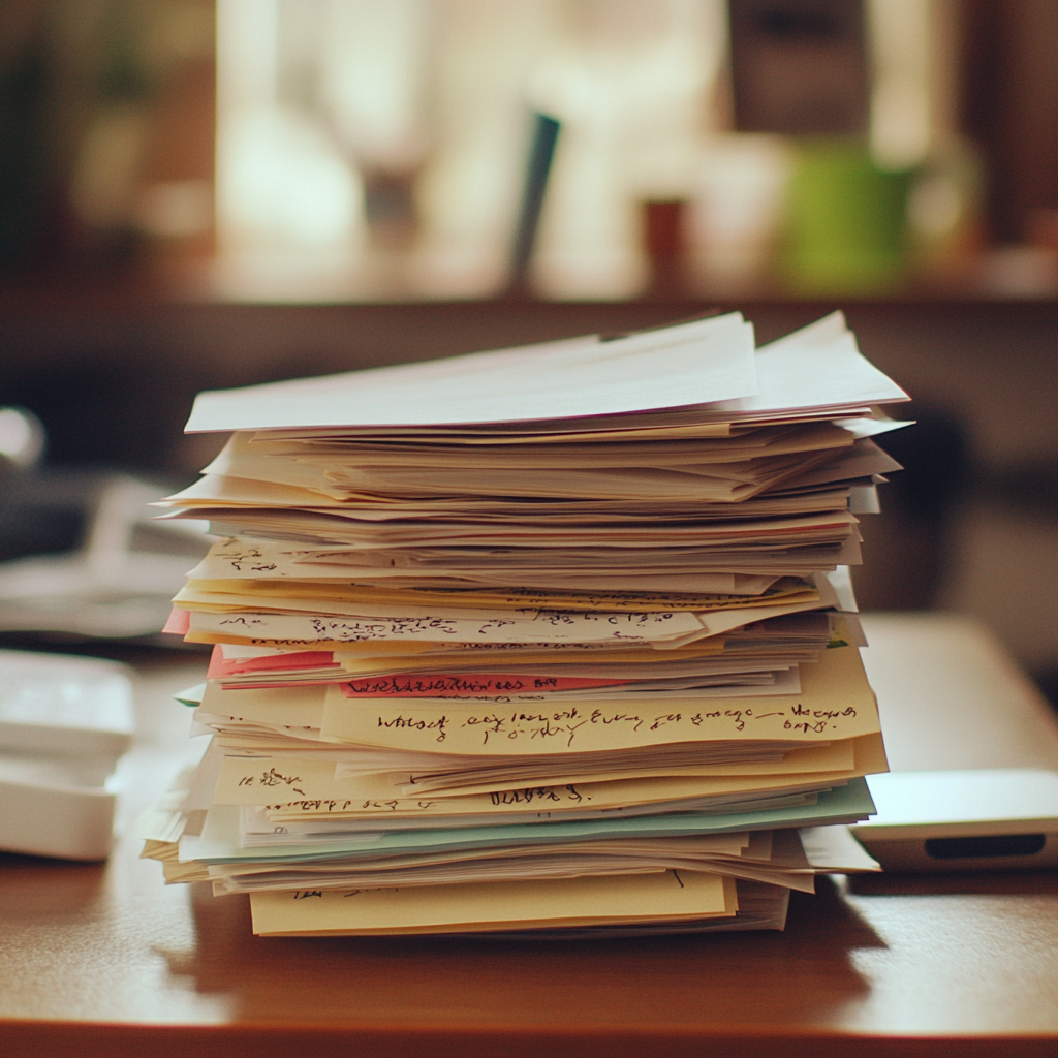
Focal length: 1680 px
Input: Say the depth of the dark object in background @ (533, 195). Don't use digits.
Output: forty-eight inches
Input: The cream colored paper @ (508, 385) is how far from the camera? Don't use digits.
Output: twenty inches
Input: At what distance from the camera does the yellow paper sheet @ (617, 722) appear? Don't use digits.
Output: eighteen inches
